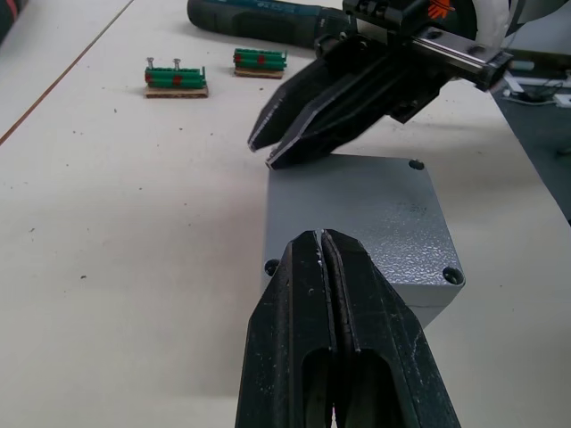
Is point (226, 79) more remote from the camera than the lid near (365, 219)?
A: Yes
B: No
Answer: A
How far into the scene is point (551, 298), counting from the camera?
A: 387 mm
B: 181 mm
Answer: B
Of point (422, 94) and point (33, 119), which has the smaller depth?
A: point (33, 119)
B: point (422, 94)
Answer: B
